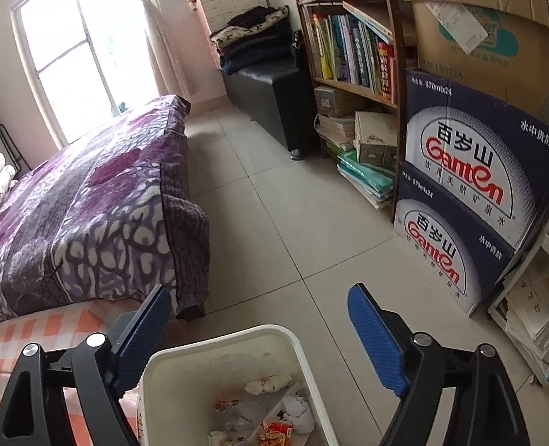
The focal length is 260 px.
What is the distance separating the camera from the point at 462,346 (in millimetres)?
421

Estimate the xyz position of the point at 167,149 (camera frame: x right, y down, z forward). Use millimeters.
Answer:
(-301, -207, 657)

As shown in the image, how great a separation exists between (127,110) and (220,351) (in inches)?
99.20

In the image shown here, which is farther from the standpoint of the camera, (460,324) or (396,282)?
(396,282)

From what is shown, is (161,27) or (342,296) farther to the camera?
(161,27)

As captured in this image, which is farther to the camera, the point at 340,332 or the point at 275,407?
the point at 340,332

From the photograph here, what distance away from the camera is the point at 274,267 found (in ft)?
2.349

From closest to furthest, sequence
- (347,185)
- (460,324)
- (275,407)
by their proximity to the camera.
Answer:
(275,407)
(460,324)
(347,185)

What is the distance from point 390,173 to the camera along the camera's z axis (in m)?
0.678

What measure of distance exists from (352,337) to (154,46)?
2.345 meters

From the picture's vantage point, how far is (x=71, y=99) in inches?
65.88

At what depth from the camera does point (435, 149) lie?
1.485ft

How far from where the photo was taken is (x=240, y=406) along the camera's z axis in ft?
1.299

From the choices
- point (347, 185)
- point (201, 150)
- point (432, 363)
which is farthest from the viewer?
point (201, 150)

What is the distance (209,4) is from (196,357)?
192.2 centimetres

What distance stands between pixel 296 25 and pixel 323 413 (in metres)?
1.711

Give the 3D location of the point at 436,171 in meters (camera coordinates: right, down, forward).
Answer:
(0.361, -0.112, 0.475)

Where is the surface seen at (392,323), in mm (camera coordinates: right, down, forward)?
(43, 36, 82)

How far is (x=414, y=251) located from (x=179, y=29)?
2.328 metres

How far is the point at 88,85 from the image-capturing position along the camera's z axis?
66.04 inches

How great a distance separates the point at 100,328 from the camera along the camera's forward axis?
35.4cm

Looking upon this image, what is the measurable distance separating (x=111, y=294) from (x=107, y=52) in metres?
2.358

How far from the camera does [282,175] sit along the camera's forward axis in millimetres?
1059
